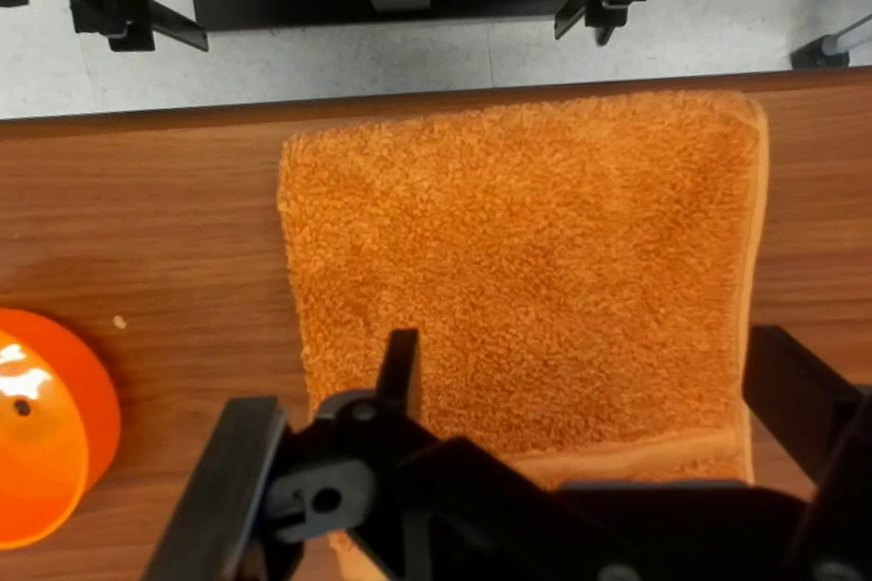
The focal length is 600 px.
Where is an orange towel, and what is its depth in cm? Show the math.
Position in the image: (533, 229)
Opposite edges: (297, 300), (751, 284)
Size in pixels = √((751 - 297)² + (300 - 284)²) = 454 px
True size ≈ 18.7 cm
Depth = focal length · true size / size in pixels = 600 · 18.7 / 454 = 24.7 cm
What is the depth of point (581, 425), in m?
0.266
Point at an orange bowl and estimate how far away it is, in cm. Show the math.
Position in the image: (35, 419)
Opposite edges: (35, 314), (35, 541)
Size in pixels = 541 - 314 = 227 px
True size ≈ 9.1 cm
Depth = focal length · true size / size in pixels = 600 · 9.1 / 227 = 24.1 cm
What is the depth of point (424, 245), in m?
0.238
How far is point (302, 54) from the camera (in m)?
1.016
